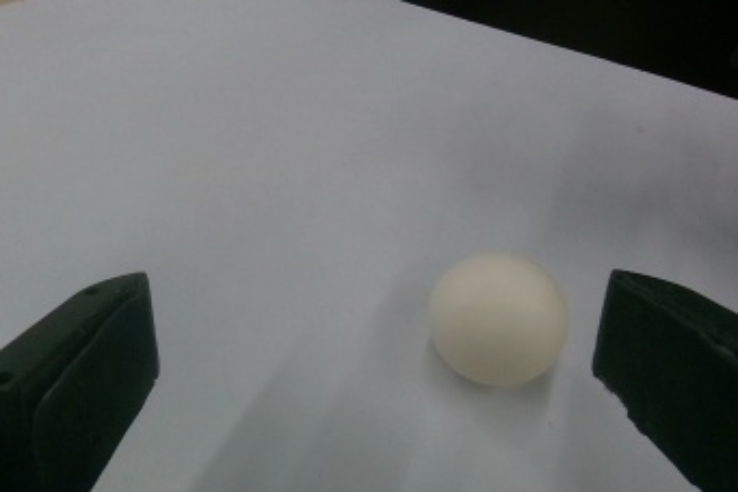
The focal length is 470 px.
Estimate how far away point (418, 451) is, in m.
0.137
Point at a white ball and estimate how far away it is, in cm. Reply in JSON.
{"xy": [496, 308], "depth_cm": 13.0}
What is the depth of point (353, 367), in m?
0.154
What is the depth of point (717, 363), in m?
0.059
